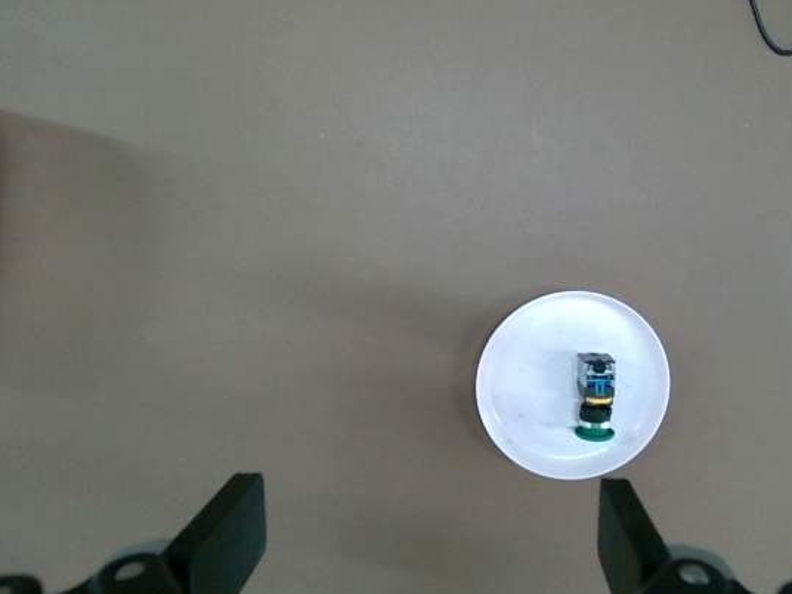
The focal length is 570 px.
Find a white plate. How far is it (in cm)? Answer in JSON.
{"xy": [528, 402], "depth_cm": 55.9}
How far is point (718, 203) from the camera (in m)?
0.544
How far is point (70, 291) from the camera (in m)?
0.547
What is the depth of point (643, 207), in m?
0.544
